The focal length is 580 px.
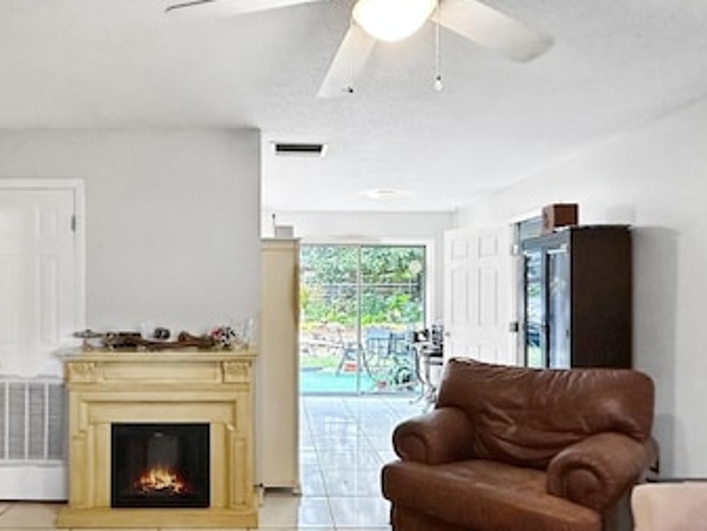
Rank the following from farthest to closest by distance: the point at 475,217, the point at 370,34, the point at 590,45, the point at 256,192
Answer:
the point at 475,217
the point at 256,192
the point at 590,45
the point at 370,34

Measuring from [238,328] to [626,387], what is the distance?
7.15ft

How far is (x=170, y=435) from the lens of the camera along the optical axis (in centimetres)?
326

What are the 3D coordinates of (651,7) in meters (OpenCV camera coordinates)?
(1.05, -0.92, 2.36)

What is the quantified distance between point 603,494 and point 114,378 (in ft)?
8.36

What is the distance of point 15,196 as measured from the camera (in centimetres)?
349

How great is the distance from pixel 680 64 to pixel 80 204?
10.9 feet

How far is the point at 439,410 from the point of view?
10.9 feet

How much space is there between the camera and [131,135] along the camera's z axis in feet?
11.8

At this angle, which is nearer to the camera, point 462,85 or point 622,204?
point 462,85

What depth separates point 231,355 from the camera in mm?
3270

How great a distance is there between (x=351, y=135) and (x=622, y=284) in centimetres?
196

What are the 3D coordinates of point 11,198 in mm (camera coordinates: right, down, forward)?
(-2214, -431, 3489)

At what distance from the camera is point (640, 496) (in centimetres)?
218

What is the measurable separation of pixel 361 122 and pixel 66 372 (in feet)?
7.70

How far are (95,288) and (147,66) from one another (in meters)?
1.58

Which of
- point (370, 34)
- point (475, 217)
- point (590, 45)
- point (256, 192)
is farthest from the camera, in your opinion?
point (475, 217)

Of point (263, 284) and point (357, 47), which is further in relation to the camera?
point (263, 284)

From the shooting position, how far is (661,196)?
3781 mm

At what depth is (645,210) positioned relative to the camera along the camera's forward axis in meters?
3.93

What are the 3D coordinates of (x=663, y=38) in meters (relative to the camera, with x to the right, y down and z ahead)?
(1.24, -0.91, 2.66)

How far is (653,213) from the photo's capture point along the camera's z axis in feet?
12.6

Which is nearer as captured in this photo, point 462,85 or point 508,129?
point 462,85
